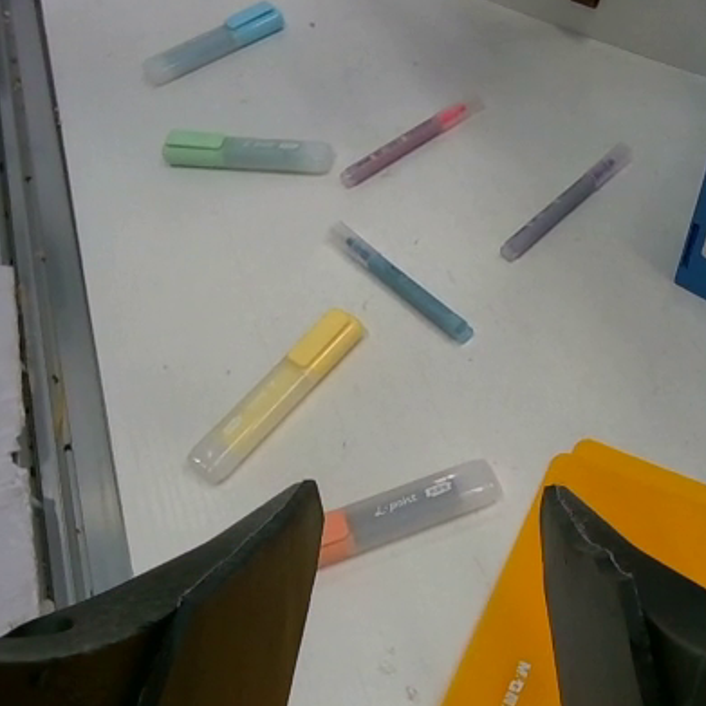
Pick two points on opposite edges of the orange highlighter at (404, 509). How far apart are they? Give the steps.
Real size ≈ 2.5 cm
Opposite edges: (396, 488), (413, 534)
Size in pixels = √((413 - 396)² + (534 - 488)²) = 49 px
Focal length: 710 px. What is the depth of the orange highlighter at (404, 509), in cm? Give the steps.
Depth = focal length × real size / size in pixels = 710 × 2.5 / 49 = 36.2 cm
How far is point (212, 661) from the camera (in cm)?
8.6
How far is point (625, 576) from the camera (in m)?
0.09
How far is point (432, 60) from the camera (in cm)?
53.8
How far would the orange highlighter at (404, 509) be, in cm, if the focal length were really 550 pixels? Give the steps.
Depth = focal length × real size / size in pixels = 550 × 2.5 / 49 = 28.1 cm
